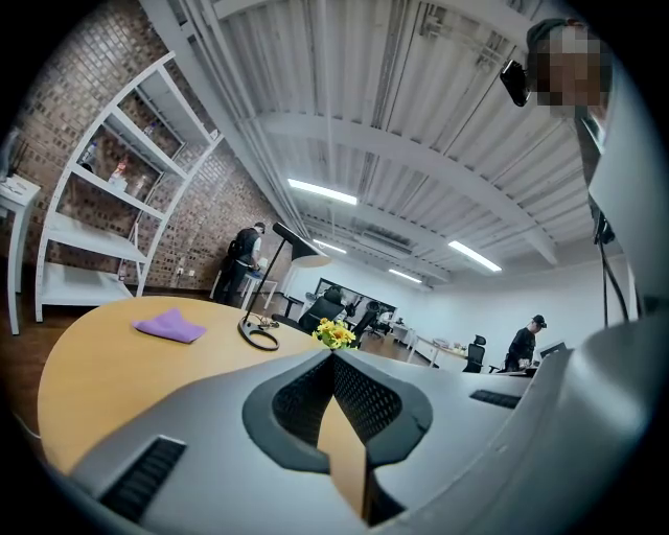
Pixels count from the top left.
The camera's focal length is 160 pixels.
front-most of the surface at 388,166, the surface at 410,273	The surface at 388,166.
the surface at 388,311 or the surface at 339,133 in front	The surface at 339,133.
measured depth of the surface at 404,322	17 ft.
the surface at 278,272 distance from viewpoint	18 ft.
